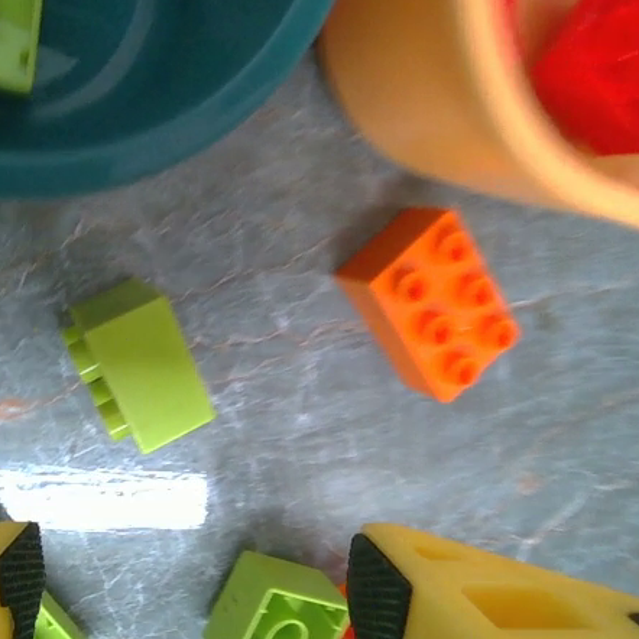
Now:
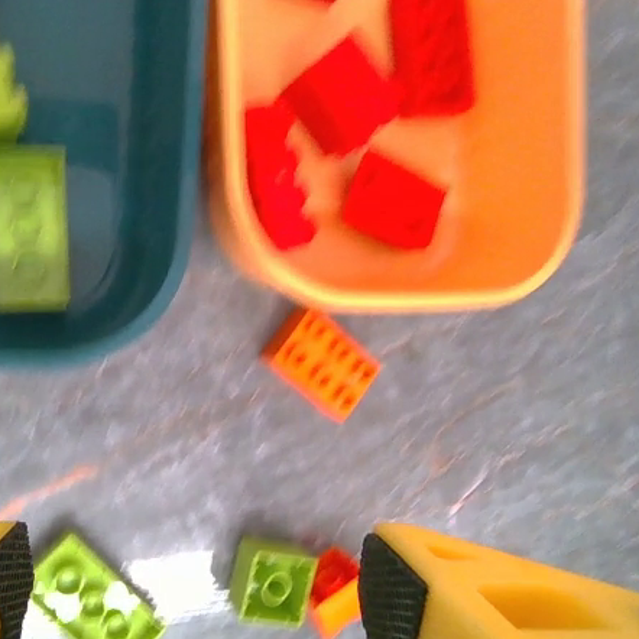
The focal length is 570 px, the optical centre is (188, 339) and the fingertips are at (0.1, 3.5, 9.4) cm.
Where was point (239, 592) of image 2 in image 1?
[229, 629]
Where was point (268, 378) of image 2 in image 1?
[339, 313]
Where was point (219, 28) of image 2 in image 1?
out of view
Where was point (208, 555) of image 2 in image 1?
[187, 566]
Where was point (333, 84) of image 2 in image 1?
out of view
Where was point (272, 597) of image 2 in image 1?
out of view
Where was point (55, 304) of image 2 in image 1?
[8, 85]
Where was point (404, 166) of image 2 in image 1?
out of view
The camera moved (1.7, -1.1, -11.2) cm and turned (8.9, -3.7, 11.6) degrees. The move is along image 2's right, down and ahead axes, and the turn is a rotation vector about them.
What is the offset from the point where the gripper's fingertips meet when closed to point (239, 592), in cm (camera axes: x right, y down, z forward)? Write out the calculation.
In image 1: (229, 629)
Lens distortion: small
Corrected for the turn = (229, 629) rotated by (-8.9, 3.7, -11.6) degrees = (346, 734)
Disparity in y = 734 - 592 = 142 px
Pixels from centre = 734 - 339 = 395 px
Depth = (focal length * move down - pixels from centre * move ahead) / disparity = (570 * (-1.1) - 395 * (-11.2)) / 142 = (-627 - (-4424)) / 142 = 3797 / 142 = 26.7 cm
Right of the camera = (x - centre x) * depth / focal length = (239 - 188) * 26.7 / 570 = 2.4 cm
Down from the camera = (y - centre y) * depth / focal length = (592 - 339) * 26.7 / 570 = 11.9 cm
Offset = (right, down, depth) - fingertips = (2.4, 11.9, 26.7) - (0.1, 3.5, 9.4) = (2.3, 8.4, 17.3) cm
Between the fingers? no
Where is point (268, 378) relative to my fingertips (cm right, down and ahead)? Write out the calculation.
In image 1: (339, 313)
Lens distortion: small
Corrected for the turn = (339, 313) rotated by (-8.9, 3.7, -11.6) degrees = (380, 367)
Disparity in x = 380 - 268 = 112 px
Pixels from centre = 380 - 188 = 192 px
Depth = (focal length * move right - pixels from centre * move ahead) / disparity = (570 * 1.7 - 192 * (-11.2)) / 112 = (969 - (-2150.4)) / 112 = 3119.4 / 112 = 27.9 cm
Right of the camera = (x - centre x) * depth / focal length = (268 - 188) * 27.9 / 570 = 3.9 cm
Down from the camera = (y - centre y) * depth / focal length = (378 - 339) * 27.9 / 570 = 1.9 cm
Offset = (right, down, depth) - fingertips = (3.9, 1.9, 27.9) - (0.1, 3.5, 9.4) = (3.8, -1.6, 18.5) cm
Between the fingers? no
